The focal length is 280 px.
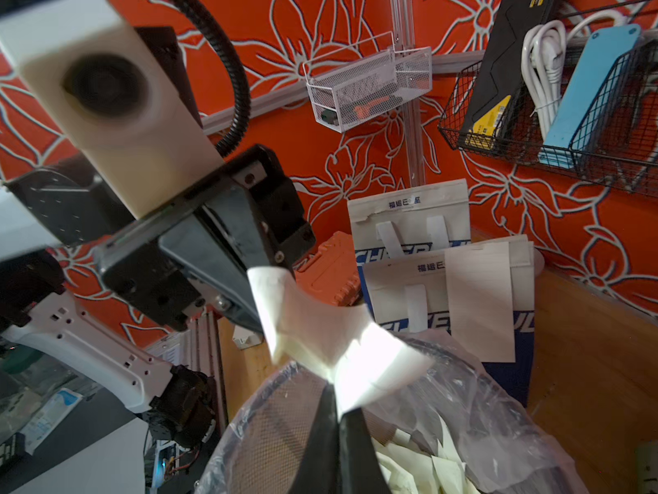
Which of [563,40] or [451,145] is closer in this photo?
[563,40]

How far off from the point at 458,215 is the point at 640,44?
272 millimetres

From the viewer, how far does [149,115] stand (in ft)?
0.318

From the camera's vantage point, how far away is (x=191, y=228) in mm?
127

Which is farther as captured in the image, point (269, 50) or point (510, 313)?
point (269, 50)

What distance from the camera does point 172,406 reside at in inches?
17.85

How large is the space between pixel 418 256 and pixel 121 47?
0.318 m

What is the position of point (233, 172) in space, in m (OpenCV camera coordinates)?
(-0.053, -0.039, 0.155)

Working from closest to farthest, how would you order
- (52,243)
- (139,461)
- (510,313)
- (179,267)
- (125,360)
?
(179,267) < (52,243) < (510,313) < (125,360) < (139,461)

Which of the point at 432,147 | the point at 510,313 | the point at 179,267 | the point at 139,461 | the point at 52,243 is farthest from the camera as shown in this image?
the point at 432,147

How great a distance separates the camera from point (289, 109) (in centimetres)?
66.6

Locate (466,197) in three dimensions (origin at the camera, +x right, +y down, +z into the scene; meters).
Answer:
(0.217, -0.073, 0.423)

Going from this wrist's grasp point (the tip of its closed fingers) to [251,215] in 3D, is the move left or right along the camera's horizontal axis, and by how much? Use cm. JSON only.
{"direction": "left", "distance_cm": 4.0}

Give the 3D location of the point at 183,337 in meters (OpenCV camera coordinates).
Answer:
(-0.383, 0.221, 0.750)

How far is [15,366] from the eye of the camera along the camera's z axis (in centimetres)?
68.3

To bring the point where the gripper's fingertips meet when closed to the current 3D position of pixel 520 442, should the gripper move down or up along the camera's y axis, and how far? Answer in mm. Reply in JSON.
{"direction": "down", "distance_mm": 69}

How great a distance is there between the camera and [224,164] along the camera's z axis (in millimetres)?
155

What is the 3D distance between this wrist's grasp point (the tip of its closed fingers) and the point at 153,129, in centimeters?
11.1

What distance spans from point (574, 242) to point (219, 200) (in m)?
0.682

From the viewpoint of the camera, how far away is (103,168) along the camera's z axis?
0.361ft

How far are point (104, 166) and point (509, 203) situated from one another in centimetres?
74.3

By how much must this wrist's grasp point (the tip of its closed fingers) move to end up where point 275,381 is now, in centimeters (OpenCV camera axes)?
(-5.2, 6.4, 15.6)

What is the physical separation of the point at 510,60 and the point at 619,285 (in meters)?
0.433

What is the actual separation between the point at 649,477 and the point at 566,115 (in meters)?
0.400

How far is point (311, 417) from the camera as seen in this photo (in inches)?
11.03

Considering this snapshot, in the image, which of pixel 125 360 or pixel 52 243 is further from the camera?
pixel 125 360

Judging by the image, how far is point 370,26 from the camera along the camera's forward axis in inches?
26.25
